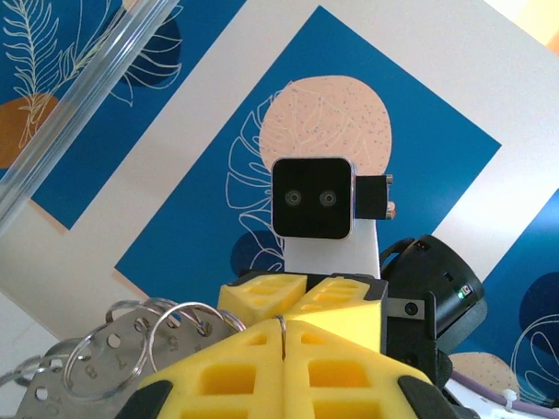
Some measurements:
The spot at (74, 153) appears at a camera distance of 68.0 cm.
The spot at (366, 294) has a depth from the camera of 12.8 cm.
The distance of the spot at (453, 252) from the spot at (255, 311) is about 18.0 cm.
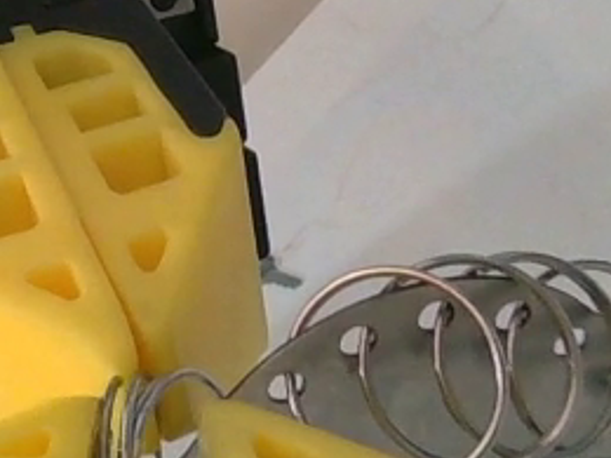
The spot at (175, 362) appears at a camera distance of 10.1 cm.
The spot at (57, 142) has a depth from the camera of 12.0 cm.
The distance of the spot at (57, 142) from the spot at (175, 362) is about 3.7 cm.
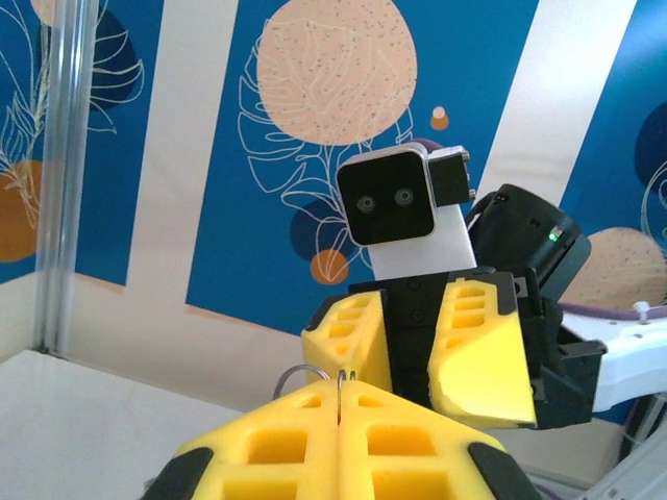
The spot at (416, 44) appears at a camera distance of 58.6 cm.
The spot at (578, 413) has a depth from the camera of 25.7 cm.
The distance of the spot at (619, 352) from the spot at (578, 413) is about 5.4 cm.
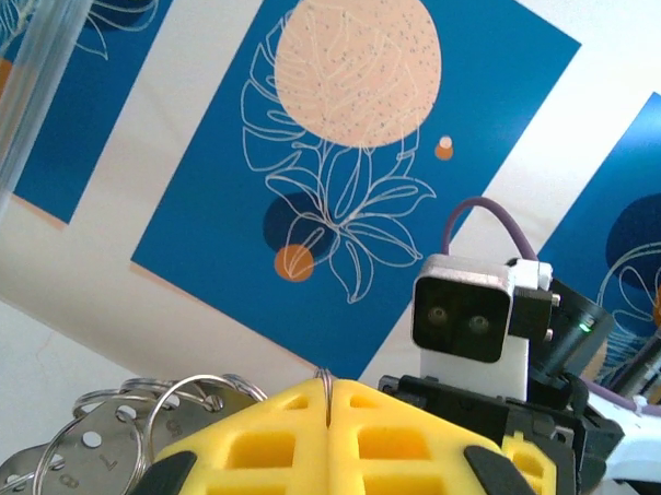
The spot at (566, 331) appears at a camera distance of 24.8 cm.
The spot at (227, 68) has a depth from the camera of 61.7 cm.
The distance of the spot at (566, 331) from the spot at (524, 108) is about 46.9 cm.
